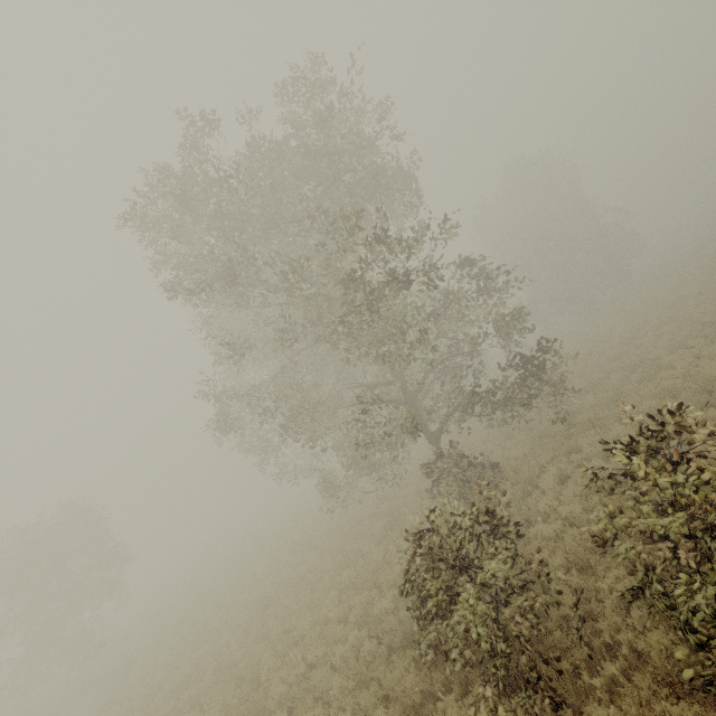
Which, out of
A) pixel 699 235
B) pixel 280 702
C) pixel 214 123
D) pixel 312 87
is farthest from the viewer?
pixel 699 235

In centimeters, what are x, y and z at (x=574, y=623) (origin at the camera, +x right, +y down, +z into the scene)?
(364, 447, 602)

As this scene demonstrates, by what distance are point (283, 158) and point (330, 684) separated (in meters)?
16.1

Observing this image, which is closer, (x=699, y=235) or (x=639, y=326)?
(x=639, y=326)

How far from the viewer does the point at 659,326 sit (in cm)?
1884

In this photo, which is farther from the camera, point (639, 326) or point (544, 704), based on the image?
point (639, 326)

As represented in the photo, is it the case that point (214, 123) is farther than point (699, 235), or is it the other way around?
point (699, 235)

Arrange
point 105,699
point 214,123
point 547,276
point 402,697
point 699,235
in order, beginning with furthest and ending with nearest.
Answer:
point 699,235 > point 547,276 > point 105,699 > point 214,123 > point 402,697

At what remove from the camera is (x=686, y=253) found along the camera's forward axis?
3488cm

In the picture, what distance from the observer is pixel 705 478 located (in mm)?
4070

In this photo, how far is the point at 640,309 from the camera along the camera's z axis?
24.9 metres

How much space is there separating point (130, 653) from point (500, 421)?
26870 mm

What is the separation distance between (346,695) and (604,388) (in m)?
13.8

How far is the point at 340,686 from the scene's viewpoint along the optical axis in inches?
319

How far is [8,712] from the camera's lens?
2938 centimetres

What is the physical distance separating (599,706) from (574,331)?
113 ft

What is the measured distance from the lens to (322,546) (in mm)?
18359
